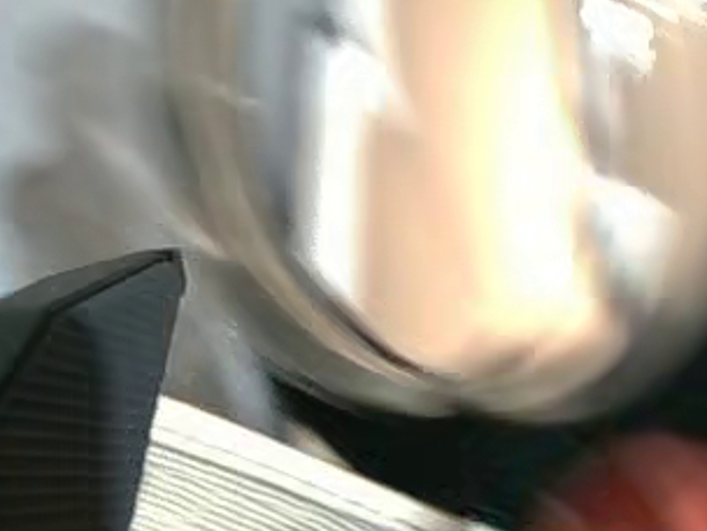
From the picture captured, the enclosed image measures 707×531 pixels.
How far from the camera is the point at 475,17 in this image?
356 mm

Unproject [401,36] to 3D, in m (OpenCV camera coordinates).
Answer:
(0.021, -0.098, 0.383)

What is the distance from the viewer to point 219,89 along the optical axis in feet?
1.369

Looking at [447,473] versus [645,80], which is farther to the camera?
[447,473]

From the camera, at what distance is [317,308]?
1.371ft

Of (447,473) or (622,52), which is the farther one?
(447,473)

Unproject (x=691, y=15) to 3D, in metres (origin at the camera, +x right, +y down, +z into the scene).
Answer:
(0.119, -0.088, 0.304)

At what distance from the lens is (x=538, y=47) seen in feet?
1.113

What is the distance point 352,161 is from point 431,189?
0.041 metres

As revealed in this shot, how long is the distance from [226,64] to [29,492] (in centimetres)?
35.0

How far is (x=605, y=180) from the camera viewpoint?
343 mm

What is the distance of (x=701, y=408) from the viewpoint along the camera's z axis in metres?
0.356

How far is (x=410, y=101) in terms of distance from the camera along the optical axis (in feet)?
1.273

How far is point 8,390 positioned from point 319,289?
33.5 centimetres

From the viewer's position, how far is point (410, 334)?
0.419 m

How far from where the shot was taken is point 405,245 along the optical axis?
0.408 m

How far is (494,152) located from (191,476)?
0.175m

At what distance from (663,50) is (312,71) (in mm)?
162

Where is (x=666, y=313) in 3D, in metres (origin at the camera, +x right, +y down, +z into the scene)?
(0.124, 0.019, 0.352)

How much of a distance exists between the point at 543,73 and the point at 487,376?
0.144m
